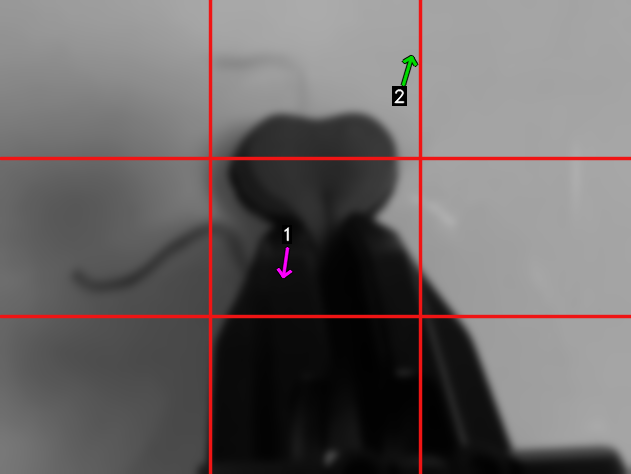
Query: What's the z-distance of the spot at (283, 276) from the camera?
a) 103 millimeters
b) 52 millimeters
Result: a
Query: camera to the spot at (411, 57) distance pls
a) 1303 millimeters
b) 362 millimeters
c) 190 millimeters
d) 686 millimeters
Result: c
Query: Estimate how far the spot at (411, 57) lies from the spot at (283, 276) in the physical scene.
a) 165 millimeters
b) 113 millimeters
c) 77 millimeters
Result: b
